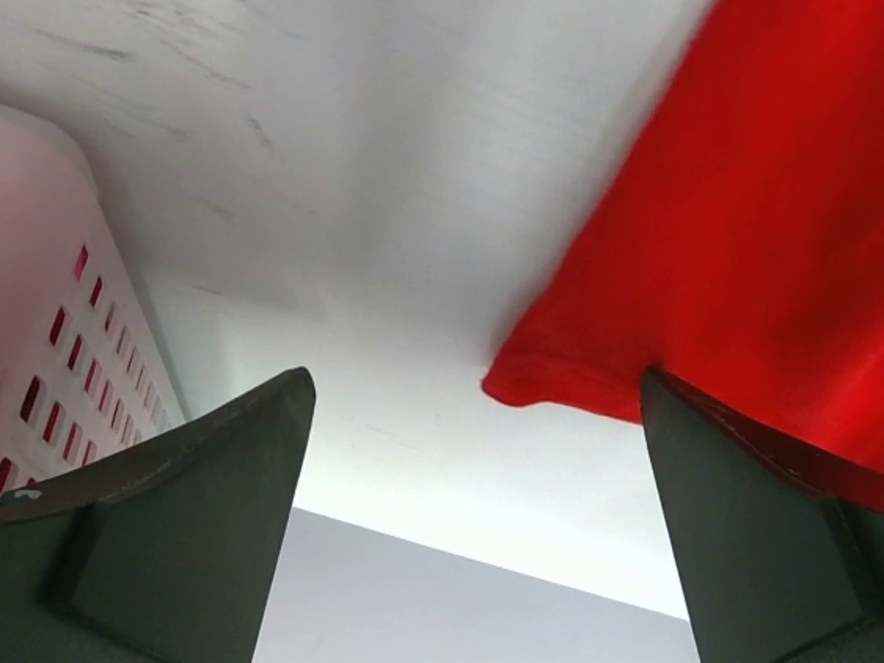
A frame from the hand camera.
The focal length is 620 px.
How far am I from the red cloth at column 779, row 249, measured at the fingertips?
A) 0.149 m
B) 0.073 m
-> B
